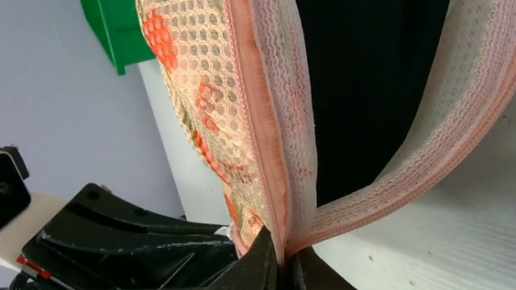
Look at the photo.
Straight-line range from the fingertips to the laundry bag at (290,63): 7.5 cm.
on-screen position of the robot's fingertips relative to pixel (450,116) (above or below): Below.
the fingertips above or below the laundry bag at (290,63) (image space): Below.
